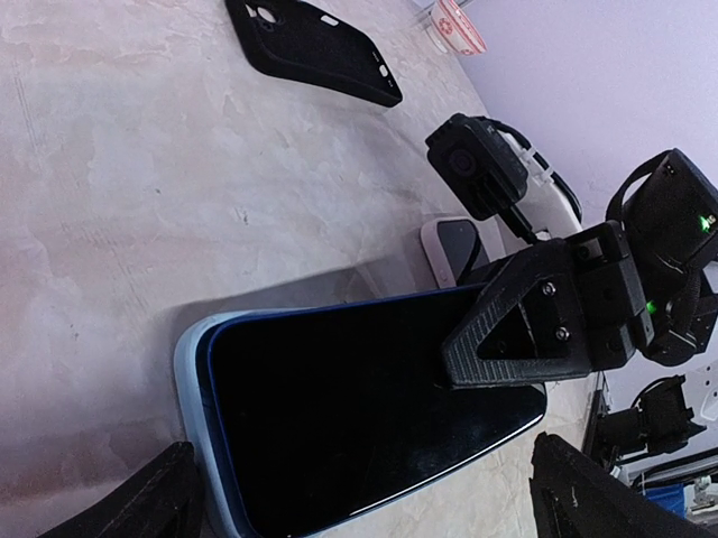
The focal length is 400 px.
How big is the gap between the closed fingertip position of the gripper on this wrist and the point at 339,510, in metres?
0.029

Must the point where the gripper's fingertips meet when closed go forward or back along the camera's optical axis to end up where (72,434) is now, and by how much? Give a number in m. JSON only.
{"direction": "back", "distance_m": 0.017}

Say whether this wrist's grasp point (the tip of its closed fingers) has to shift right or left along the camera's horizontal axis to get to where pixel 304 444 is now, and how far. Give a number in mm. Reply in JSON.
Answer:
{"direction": "left", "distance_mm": 18}

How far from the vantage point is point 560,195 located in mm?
189

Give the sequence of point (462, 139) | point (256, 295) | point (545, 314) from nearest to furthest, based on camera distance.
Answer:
point (256, 295)
point (545, 314)
point (462, 139)

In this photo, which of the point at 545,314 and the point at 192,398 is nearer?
the point at 192,398

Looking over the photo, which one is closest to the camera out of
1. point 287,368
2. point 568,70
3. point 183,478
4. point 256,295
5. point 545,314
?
point 183,478

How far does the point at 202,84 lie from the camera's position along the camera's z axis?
154 millimetres

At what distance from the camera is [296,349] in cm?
11.9

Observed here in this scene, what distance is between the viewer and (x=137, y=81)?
12.8cm

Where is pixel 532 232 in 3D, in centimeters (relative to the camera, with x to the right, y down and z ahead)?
(9.3, -2.0, 20.0)

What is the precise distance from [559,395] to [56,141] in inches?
17.70

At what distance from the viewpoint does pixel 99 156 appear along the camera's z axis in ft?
0.356

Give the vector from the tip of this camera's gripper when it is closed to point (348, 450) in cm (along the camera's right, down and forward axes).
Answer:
(-0.5, 0.6, 2.2)

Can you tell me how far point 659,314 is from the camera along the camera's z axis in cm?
17.7

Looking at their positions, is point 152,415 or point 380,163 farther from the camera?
point 380,163

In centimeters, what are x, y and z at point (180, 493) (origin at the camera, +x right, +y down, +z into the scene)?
(-4.5, 5.7, 8.2)

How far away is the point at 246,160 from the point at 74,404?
4.59 inches

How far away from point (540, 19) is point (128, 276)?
2.537ft

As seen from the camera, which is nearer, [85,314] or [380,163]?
[85,314]

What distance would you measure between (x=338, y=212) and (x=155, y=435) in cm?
13.4

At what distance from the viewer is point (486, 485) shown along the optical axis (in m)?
0.209

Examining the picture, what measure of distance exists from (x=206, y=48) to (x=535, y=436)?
0.355m

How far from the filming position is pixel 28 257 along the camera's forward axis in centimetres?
8.3

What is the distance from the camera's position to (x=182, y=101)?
0.143m

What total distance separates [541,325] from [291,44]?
0.680 feet

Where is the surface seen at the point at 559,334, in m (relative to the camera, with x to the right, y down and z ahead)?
(0.089, 0.029, 0.160)
